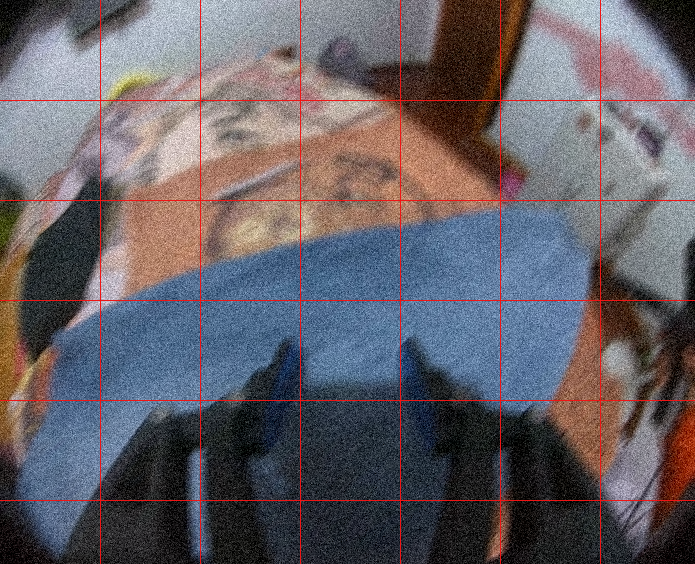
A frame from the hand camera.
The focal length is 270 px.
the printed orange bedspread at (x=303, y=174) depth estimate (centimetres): 27.6
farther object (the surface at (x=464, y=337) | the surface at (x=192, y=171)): surface at (x=192, y=171)
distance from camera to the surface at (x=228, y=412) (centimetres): 6.5
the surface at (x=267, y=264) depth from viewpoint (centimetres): 15.6
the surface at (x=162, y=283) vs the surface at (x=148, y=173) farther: surface at (x=148, y=173)
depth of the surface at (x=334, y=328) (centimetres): 13.6
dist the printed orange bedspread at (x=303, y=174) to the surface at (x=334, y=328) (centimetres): 20.5
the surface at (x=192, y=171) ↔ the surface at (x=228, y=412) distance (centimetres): 29.2
